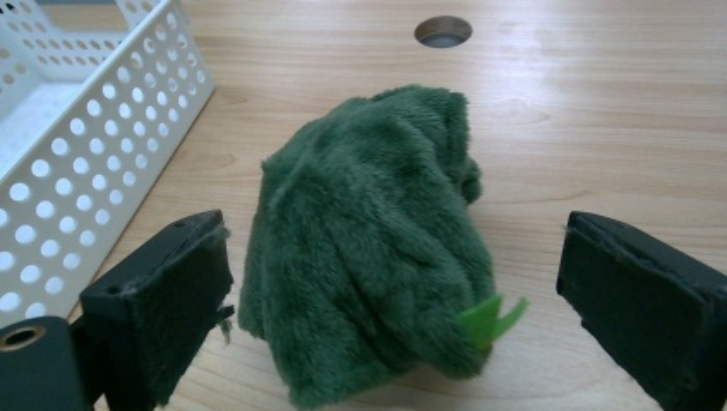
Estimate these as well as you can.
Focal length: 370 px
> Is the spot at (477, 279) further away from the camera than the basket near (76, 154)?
No
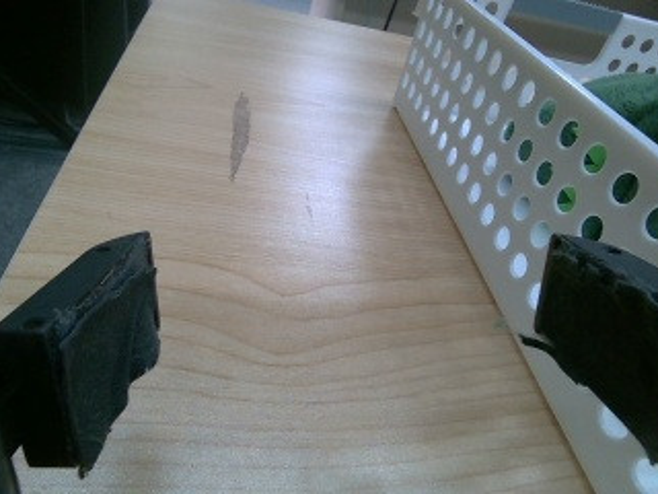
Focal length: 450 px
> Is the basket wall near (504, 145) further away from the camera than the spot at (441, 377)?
Yes
